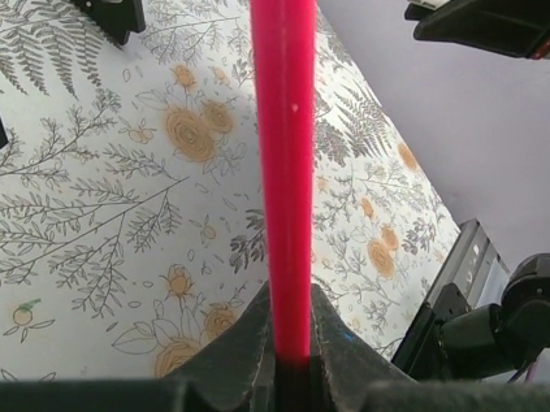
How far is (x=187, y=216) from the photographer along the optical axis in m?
0.328

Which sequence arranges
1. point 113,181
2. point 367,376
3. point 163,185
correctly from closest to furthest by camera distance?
1. point 367,376
2. point 113,181
3. point 163,185

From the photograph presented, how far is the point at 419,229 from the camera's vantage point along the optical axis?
573mm

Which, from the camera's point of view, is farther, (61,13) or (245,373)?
(61,13)

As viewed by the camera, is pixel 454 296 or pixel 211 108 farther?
pixel 454 296

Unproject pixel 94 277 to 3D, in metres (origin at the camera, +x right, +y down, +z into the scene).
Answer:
(-0.092, 0.037, 0.262)

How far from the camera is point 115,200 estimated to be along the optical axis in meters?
0.294

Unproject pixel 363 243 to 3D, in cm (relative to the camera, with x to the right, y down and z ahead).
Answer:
(8.2, 3.5, 47.0)

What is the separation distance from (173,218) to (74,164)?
2.57 inches

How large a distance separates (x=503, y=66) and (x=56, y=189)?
0.565 m

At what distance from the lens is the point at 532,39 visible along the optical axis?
0.310 m

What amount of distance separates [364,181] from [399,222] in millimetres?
62

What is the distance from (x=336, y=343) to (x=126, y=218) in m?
0.220

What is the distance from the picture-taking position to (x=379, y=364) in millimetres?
86

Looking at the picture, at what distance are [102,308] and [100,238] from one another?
0.039m

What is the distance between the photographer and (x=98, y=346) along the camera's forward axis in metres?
0.245

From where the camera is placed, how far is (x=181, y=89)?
1.269 ft

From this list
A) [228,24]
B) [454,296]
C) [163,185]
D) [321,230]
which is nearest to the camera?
[163,185]

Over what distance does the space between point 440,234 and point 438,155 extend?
0.481ft

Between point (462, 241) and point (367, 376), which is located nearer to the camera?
point (367, 376)

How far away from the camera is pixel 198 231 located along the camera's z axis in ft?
1.078

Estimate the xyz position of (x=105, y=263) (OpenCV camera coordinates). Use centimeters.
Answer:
(-8.8, 3.0, 27.0)

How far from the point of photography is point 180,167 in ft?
1.133
